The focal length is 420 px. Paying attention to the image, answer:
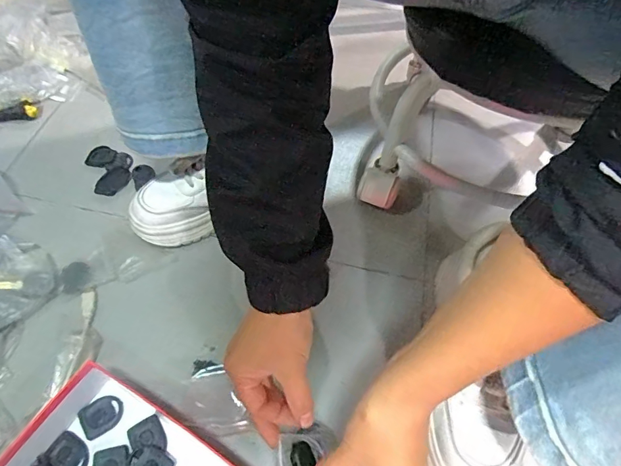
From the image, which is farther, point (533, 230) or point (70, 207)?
point (70, 207)

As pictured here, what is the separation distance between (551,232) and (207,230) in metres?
0.37

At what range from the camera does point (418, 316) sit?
0.49 m

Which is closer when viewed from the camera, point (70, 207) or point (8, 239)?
point (8, 239)

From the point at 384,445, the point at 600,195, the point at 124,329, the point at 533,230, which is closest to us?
the point at 600,195

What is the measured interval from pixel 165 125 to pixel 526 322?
350 mm

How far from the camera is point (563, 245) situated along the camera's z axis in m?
0.22

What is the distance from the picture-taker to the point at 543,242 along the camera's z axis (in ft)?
0.75

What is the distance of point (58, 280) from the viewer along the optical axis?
1.536 feet

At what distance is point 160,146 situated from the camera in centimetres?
42.3

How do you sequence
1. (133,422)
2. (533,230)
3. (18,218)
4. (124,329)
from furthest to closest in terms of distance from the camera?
(18,218), (124,329), (133,422), (533,230)

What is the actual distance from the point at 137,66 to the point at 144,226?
18.5cm

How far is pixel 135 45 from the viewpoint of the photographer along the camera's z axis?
1.199ft

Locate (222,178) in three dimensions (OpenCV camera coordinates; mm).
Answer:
(-64, -40, 295)

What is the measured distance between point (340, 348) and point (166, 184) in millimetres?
272

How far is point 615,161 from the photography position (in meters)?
0.21

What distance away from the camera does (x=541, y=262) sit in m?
0.23

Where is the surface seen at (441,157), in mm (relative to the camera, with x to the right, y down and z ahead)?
(190, -113, 645)

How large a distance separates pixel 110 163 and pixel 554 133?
649 millimetres

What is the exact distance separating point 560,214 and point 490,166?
44.4 cm

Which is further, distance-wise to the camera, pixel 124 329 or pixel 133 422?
pixel 124 329

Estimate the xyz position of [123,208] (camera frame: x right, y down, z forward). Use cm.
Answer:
(-24.6, -3.2, 53.2)

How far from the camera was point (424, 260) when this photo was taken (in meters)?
0.53
